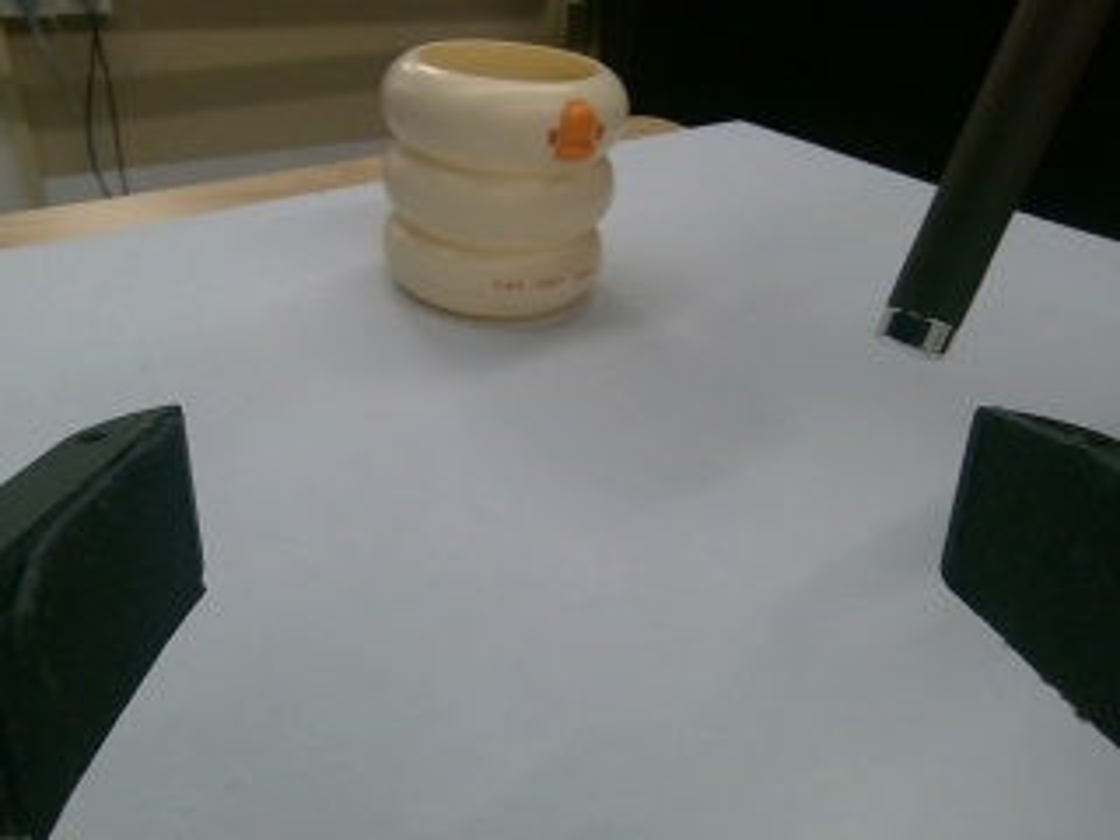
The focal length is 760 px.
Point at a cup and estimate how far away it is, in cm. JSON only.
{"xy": [502, 110], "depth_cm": 28.1}
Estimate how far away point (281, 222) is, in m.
0.410
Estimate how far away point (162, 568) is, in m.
0.082
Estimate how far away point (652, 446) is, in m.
0.273
